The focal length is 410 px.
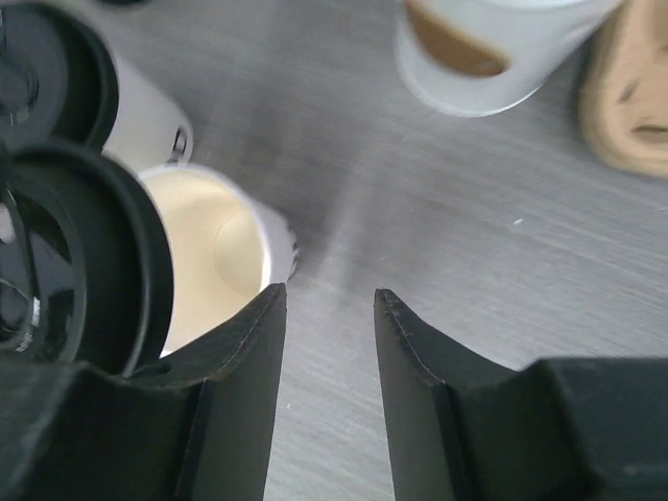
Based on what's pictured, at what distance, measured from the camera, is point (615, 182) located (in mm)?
258

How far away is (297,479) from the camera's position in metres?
0.30

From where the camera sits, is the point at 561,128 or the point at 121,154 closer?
the point at 121,154

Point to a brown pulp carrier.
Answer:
(630, 94)

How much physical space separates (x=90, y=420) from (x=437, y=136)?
0.882 ft

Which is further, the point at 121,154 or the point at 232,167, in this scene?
the point at 232,167

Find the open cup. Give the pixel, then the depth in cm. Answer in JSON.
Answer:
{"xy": [214, 245], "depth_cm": 29.9}

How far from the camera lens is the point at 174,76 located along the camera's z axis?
0.30 metres

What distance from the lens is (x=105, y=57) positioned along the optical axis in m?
0.19

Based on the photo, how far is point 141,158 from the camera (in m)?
0.24

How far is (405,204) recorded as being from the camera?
0.28 meters

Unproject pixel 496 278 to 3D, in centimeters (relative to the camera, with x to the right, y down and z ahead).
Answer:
(10.7, 1.9, 27.1)

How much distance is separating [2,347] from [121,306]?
1.57 inches

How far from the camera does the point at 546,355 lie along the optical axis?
26.8 cm

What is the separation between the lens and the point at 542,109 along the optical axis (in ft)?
0.86

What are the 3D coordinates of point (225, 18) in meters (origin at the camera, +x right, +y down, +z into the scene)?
(-0.079, -0.167, 0.291)

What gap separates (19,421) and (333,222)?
258mm

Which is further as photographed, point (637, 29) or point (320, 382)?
point (320, 382)

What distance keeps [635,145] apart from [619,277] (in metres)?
0.10
